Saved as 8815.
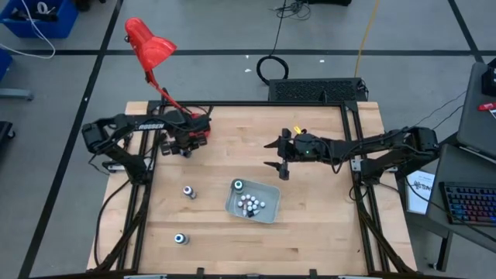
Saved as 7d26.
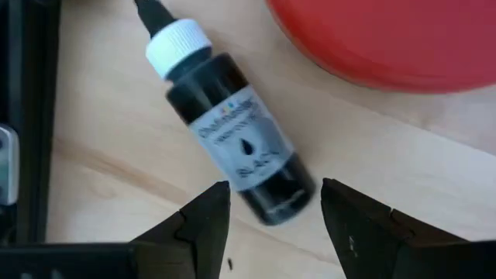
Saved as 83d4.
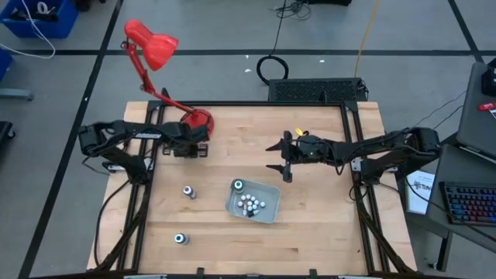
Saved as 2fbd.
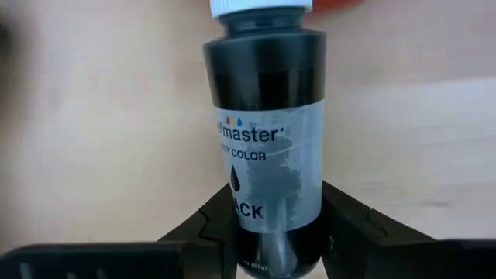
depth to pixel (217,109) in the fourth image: 7.1 cm
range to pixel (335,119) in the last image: 10.7 cm
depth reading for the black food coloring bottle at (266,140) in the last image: 6.5 cm
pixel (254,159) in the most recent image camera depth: 6.8 cm
